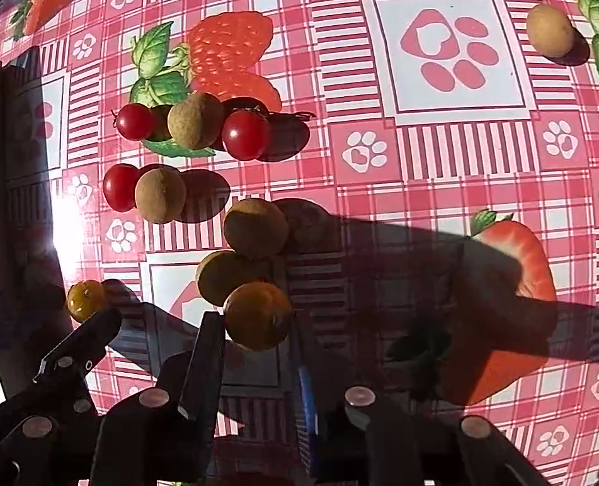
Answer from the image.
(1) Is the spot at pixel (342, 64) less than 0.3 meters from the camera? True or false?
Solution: true
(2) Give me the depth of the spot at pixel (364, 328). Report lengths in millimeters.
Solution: Roughly 167 millimeters.
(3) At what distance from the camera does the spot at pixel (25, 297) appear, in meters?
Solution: It's roughly 0.204 meters from the lens.
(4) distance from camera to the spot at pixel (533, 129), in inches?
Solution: It's 5.9 inches away.
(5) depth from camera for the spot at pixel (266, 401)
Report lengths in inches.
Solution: About 6.9 inches.
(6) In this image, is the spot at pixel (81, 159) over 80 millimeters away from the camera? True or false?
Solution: true
